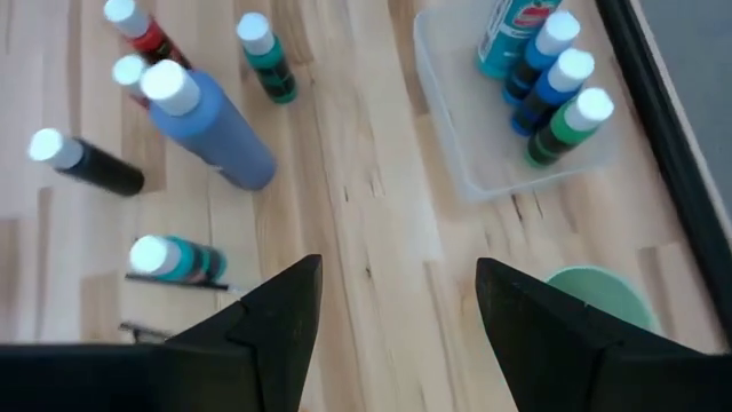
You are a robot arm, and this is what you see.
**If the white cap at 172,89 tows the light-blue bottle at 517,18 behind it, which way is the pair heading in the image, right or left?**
left

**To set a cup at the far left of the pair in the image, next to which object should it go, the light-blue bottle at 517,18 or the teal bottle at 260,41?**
the teal bottle

